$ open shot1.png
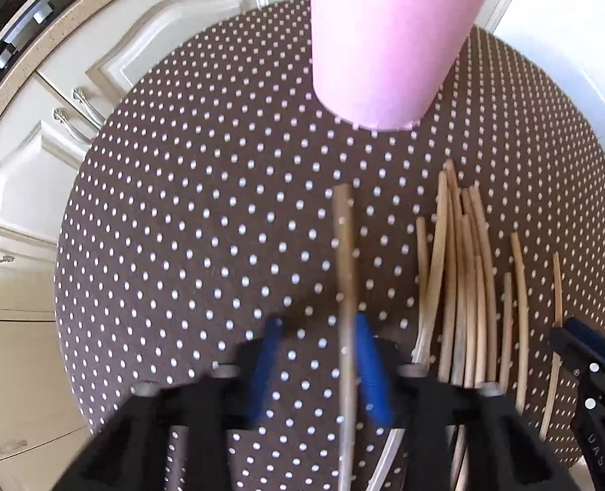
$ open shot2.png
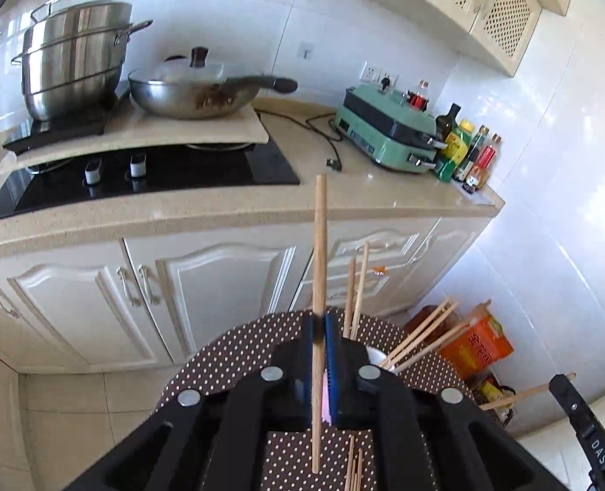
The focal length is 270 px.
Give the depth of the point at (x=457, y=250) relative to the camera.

97.9 centimeters

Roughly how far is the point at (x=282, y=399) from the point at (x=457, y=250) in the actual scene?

111.9 centimeters

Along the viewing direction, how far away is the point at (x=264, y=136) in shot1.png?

12.8 centimeters

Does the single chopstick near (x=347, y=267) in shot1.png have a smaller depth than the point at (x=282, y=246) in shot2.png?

yes

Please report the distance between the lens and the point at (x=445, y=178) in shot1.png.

11.5 centimeters

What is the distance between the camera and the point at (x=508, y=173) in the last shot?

79.6 centimeters

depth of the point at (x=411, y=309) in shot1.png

10.7 centimeters

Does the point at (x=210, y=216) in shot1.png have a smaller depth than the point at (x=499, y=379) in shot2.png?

yes

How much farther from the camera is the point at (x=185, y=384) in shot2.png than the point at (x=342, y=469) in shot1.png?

21.3 centimeters

